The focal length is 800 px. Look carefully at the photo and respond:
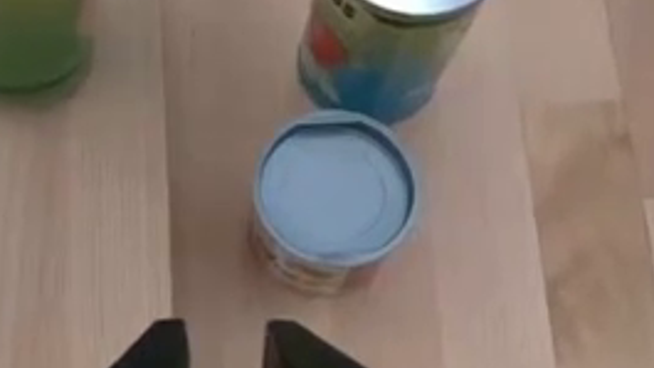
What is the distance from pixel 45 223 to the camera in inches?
12.09

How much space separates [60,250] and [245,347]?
0.09 metres

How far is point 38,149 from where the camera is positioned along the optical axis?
31.8 centimetres

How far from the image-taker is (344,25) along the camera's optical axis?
324 mm

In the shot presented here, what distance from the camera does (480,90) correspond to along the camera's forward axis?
0.40 metres

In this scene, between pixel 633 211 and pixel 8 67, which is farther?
pixel 633 211

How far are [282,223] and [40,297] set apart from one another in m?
0.10

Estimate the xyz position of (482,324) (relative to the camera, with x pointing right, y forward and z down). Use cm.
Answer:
(6.4, 36.2, 6.1)

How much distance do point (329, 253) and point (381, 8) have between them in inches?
3.60

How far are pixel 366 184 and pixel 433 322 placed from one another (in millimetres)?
76

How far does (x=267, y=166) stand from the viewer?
32.0cm

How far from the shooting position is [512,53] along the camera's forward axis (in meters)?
0.41

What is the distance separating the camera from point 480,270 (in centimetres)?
37.1

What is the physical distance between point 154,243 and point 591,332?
0.625 feet

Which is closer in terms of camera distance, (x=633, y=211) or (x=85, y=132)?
(x=85, y=132)

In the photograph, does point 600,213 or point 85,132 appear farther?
point 600,213

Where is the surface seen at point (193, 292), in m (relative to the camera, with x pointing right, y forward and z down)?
(-0.060, 0.350, 0.048)

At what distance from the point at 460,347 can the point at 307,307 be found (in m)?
0.07

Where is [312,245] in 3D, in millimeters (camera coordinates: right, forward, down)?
(-7, 309, 24)

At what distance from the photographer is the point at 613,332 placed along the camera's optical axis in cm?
36.8

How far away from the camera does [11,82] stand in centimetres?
31.8
